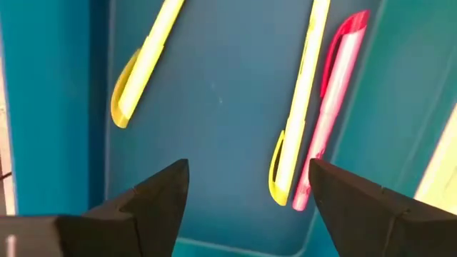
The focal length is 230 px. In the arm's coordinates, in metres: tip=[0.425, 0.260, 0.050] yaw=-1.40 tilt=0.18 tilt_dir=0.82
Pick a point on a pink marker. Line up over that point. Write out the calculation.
Pink marker: pixel (353, 28)
Where the gripper would land: (253, 140)
Gap right in the picture ≈ 0.058 m
Gap up in the picture ≈ 0.073 m
Picture right, in the arm's axes = (cos(yaw), sin(yaw)) = (cos(-1.40), sin(-1.40)) = (0.170, -0.985)
Picture up, in the arm's axes = (-sin(yaw), cos(yaw)) = (0.985, 0.170)
Move = gap right * picture right + gap up * picture up = 0.058 * (0.170, -0.985) + 0.073 * (0.985, 0.170) = (0.082, -0.045) m
Target = tip + move = (0.425, 0.260) + (0.082, -0.045) = (0.507, 0.215) m
Distance to move = sqrt(0.082^2 + (-0.045)^2) = 0.094 m
Already lined up (within 0.02 m)? 0.094 >= 0.02, so no
